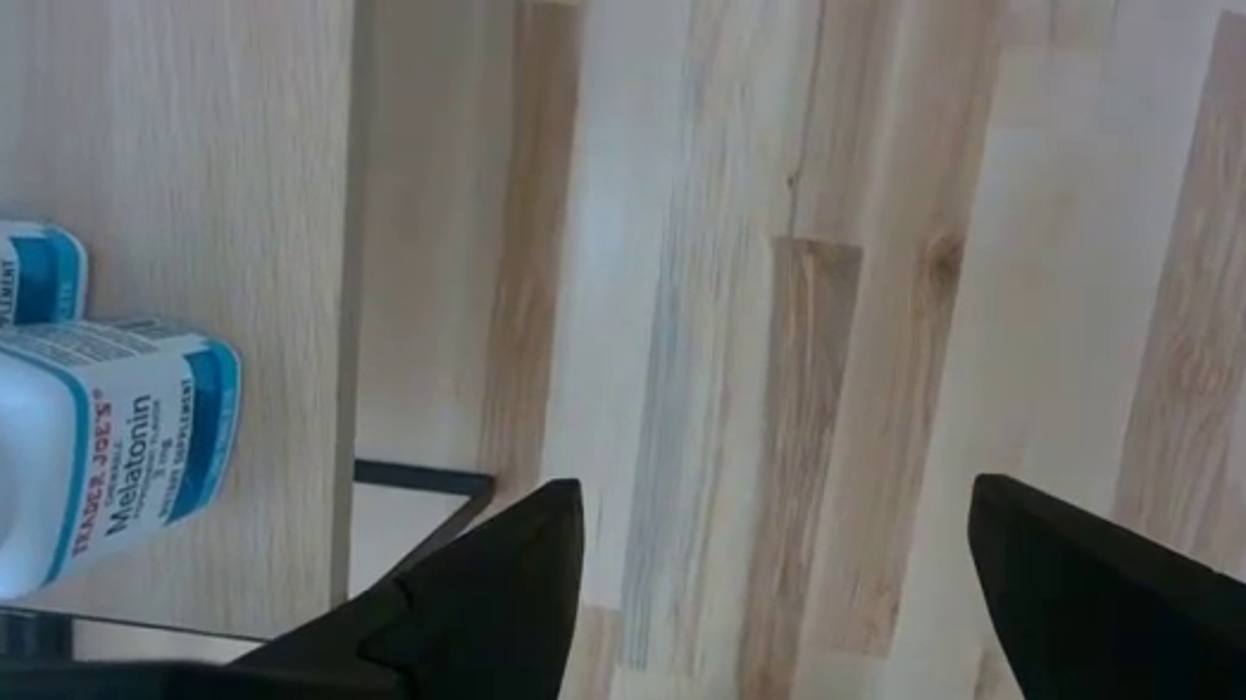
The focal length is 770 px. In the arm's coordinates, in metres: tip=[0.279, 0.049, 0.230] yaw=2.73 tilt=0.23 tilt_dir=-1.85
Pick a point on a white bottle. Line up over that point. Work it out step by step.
White bottle: at (86, 408)
Spot straight below the gripper: (747, 356)
Error right in the picture ≈ -0.136 m
Error up in the picture ≈ 0.009 m, after correcting for the viewing angle (in raw pixels, the point is below the landing spot)
Picture right, in the arm's axes = (cos(yaw), sin(yaw)) = (cos(2.73), sin(2.73)) = (-0.916, 0.400)
Picture up, in the arm's axes = (-sin(yaw), cos(yaw)) = (-0.400, -0.916)
Move = error right * picture right + error up * picture up = -0.136 * (-0.916, 0.400) + 0.009 * (-0.400, -0.916) = (0.121, -0.063) m
New position = tip + move = (0.279, 0.049) + (0.121, -0.063) = (0.400, -0.014) m
Distance to move = sqrt(0.121^2 + (-0.063)^2) = 0.136 m
Lined up before moving (within 0.02 m)? 0.136 >= 0.02, so no
